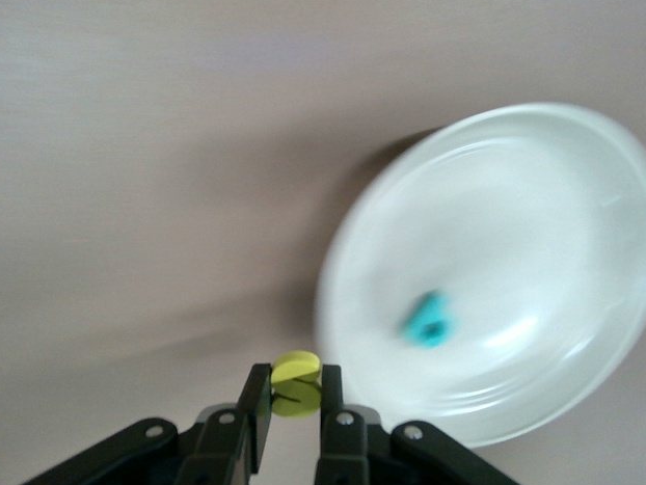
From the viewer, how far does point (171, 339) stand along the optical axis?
0.21m

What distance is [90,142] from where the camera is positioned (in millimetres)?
178

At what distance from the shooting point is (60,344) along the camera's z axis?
20.2 centimetres

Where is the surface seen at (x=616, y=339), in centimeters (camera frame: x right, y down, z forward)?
(18.0, 5.9, 24.3)

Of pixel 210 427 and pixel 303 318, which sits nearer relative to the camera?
pixel 210 427

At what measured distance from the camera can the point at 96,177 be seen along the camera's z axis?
182mm

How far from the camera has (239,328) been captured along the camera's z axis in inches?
8.61

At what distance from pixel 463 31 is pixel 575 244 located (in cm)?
13.9

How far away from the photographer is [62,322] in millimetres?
199

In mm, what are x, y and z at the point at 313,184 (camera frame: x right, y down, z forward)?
(-5, -29, 202)

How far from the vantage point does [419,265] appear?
222 mm

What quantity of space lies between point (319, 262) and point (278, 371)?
0.258ft

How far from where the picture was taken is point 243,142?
0.623 feet

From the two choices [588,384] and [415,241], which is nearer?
[415,241]

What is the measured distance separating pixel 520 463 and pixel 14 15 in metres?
0.40

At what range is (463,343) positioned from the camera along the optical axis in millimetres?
245

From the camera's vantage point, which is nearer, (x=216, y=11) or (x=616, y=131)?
(x=216, y=11)

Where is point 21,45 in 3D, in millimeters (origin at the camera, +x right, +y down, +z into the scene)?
(-122, -80, 162)

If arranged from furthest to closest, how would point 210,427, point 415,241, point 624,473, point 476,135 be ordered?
1. point 624,473
2. point 415,241
3. point 476,135
4. point 210,427

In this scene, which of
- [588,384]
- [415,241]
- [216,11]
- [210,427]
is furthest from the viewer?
[588,384]

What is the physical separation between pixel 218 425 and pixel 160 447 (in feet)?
0.05

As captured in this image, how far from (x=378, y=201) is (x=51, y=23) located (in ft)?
0.52

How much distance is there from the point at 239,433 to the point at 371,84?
0.16 metres
